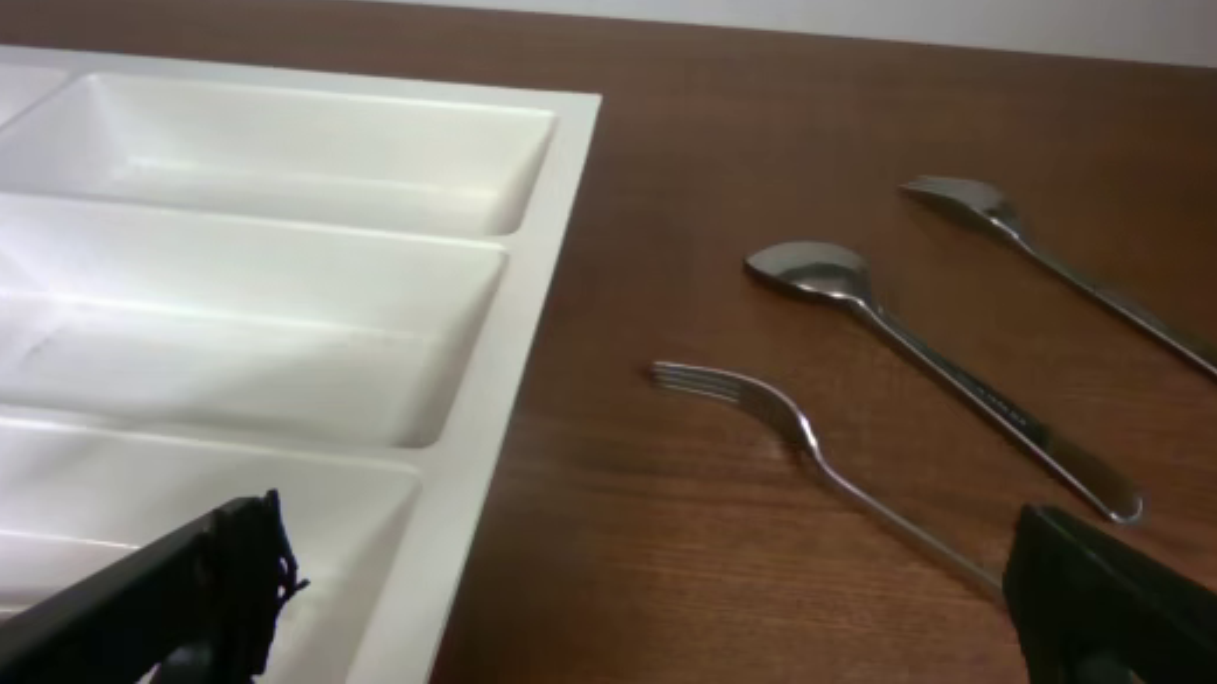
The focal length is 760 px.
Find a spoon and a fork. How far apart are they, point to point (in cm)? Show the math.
Spoon: pixel (811, 267), depth ≈ 35.5 cm
Fork: pixel (977, 204), depth ≈ 39.7 cm
Gap across the image ≈ 10.3 cm
Depth gap = 39.7 − 35.5 = 4.2 cm
Distance = √(gap across the image² + depth gap²) = √(10.3² + 4.2²) = 11.1 cm
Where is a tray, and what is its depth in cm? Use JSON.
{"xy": [230, 260], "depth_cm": 31.0}
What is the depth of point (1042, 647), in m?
0.086
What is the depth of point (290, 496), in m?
0.227
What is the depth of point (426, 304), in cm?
31.3
